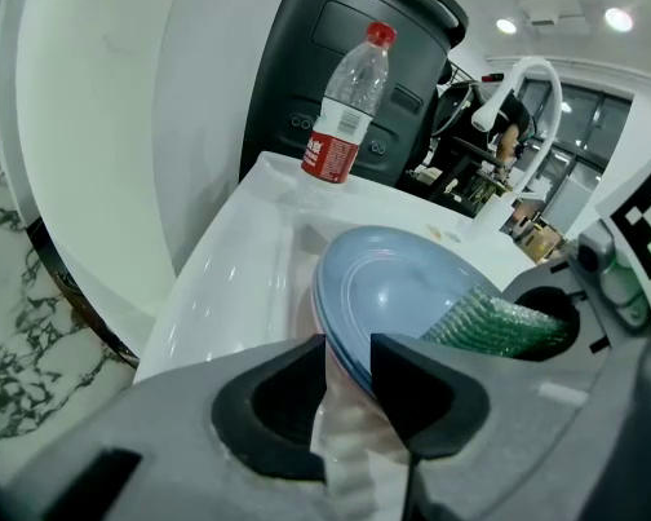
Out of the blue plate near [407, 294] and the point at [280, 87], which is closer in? That's the blue plate near [407, 294].
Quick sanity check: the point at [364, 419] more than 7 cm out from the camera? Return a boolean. true
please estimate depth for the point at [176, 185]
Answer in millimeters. Looks like 143 mm.
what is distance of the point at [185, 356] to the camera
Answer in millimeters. Its depth is about 83 mm.
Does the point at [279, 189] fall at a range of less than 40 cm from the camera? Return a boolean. true
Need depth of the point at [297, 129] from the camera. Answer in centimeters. Around 43 cm.
